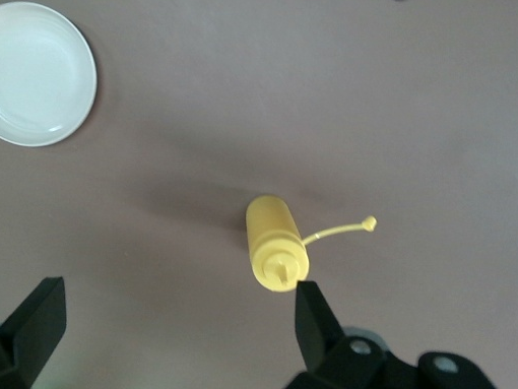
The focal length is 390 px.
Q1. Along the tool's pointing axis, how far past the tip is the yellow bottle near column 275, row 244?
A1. 0.254 m

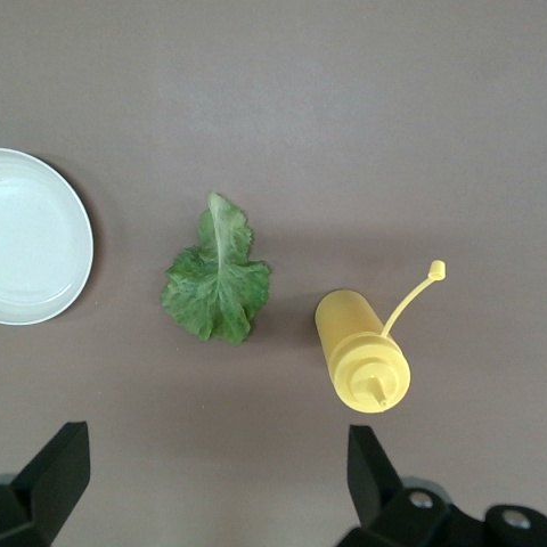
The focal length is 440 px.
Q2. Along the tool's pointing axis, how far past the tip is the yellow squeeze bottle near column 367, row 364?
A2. 0.178 m

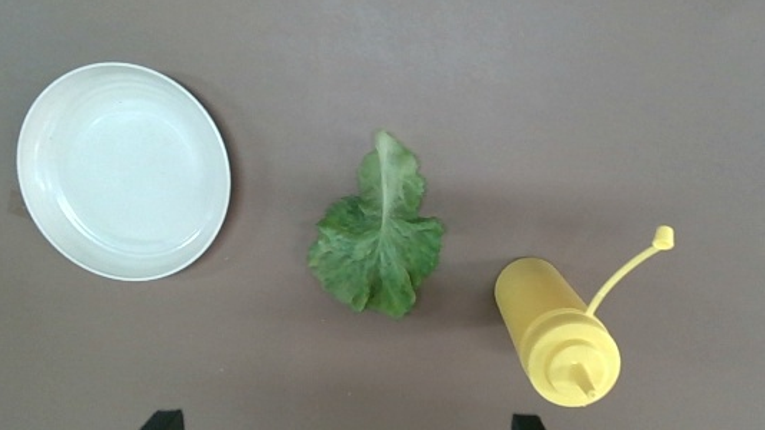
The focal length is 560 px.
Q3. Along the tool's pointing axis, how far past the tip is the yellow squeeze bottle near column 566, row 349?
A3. 0.191 m

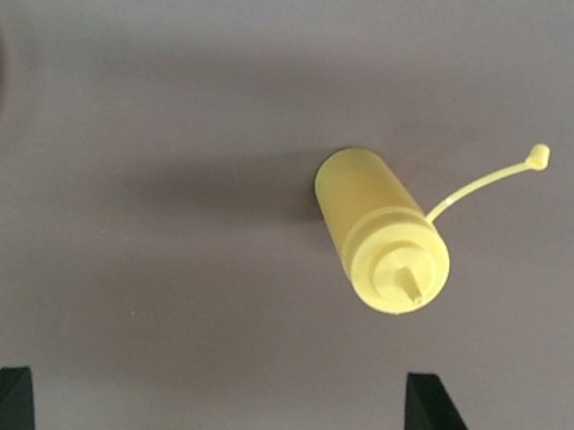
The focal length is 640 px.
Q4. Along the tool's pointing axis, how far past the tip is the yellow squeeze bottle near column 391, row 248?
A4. 0.216 m

